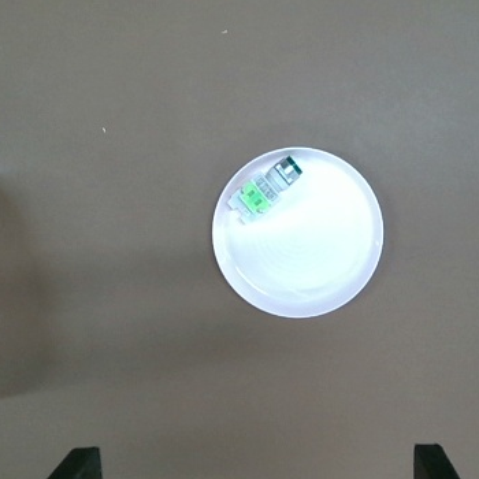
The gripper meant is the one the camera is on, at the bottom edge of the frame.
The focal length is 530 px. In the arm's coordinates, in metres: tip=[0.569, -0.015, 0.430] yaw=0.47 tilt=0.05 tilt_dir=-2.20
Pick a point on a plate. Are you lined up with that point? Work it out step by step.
Plate: at (297, 262)
Spot straight below the gripper: (296, 263)
Error right in the picture ≈ 0.002 m
Error up in the picture ≈ 0.001 m
Picture right, in the arm's axes = (cos(yaw), sin(yaw)) = (cos(0.47), sin(0.47)) = (0.892, 0.453)
Picture up, in the arm's axes = (-sin(yaw), cos(yaw)) = (-0.453, 0.892)
Move = error right × picture right + error up × picture up = 0.002 × (0.892, 0.453) + 0.001 × (-0.453, 0.892) = (0.001, 0.002) m
Goal = tip + move = (0.569, -0.015) + (0.001, 0.002) = (0.570, -0.013) m
Distance to move = √(0.001² + 0.002²) = 0.002 m
Lined up (within 0.02 m)? 0.002 < 0.02, so yes
